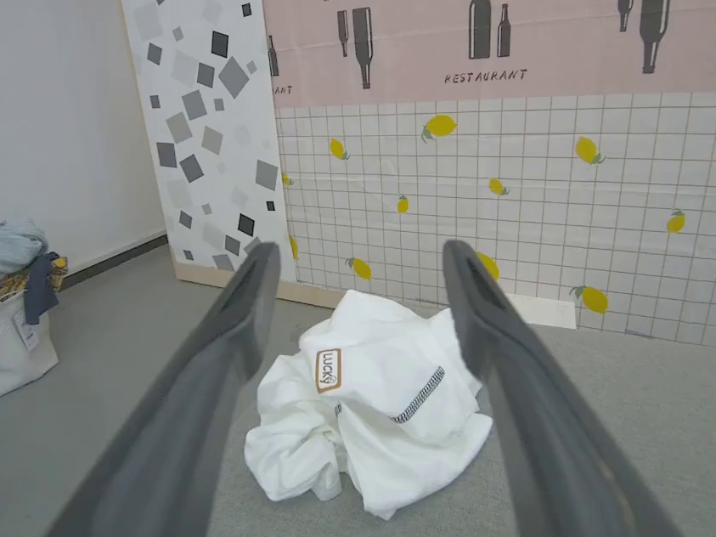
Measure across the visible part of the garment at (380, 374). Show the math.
Actual size ≈ 18.0 cm
Endpoints: (356, 489), (395, 303)
Size in pixels = √((395 - 356)² + (489 - 303)²) = 190 px
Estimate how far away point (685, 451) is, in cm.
32.5
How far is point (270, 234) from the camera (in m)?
1.292
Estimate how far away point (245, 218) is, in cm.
131.9
